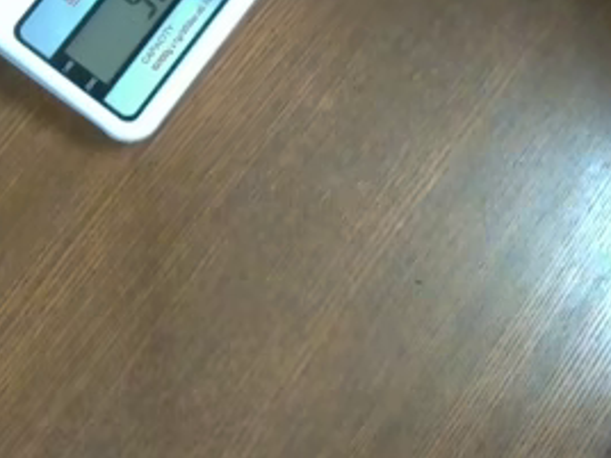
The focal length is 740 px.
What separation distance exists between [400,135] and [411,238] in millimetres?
44

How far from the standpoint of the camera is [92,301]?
289 mm

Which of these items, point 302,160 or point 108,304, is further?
point 302,160

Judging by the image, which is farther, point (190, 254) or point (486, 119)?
point (486, 119)

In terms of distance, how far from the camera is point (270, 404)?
0.30 meters

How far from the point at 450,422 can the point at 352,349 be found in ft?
0.17

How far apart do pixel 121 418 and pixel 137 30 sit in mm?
152

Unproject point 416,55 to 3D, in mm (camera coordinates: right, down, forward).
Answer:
(47, -74, 331)

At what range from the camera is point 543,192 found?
33.2cm

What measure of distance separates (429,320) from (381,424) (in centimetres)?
4.8

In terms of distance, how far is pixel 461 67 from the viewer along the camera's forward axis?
33.4 cm

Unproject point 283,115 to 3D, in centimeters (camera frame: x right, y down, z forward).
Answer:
(-1.0, -4.7, 31.6)

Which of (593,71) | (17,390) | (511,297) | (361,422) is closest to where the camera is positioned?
(17,390)

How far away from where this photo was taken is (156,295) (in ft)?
0.96

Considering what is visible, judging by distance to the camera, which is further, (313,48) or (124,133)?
(313,48)

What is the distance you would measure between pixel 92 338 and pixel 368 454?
0.398ft

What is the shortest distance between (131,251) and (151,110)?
0.06 meters

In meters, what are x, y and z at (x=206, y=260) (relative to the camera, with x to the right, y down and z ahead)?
(-0.041, 0.013, 0.300)

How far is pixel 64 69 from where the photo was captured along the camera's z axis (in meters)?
0.28

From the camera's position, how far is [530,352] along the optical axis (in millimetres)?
319

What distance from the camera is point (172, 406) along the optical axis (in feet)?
0.95

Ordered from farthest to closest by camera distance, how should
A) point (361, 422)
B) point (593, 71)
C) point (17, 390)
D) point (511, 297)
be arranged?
point (593, 71)
point (511, 297)
point (361, 422)
point (17, 390)

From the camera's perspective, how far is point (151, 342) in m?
0.29
